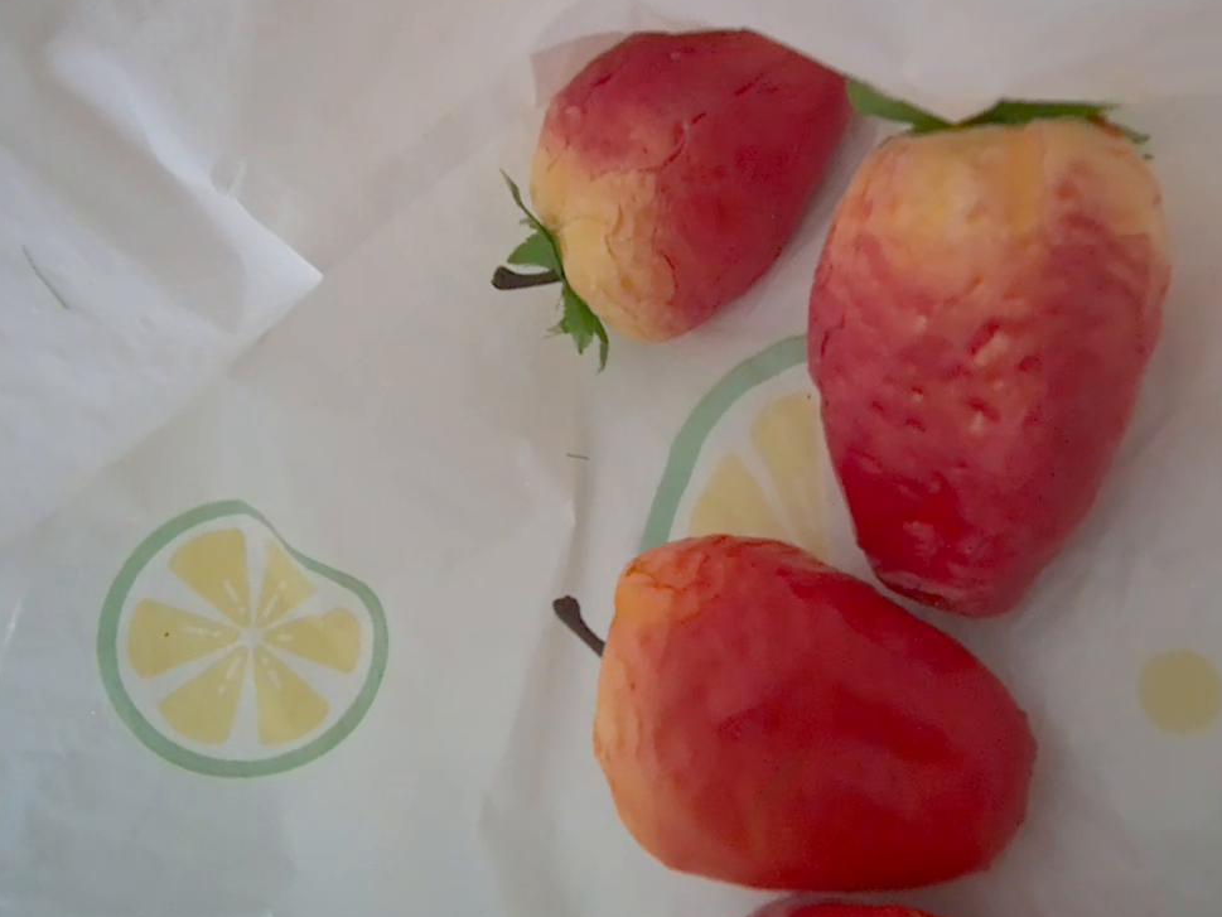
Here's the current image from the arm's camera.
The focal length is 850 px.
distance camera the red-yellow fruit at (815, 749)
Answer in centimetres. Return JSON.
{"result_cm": 12.9}
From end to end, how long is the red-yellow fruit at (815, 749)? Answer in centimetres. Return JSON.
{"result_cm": 7.0}
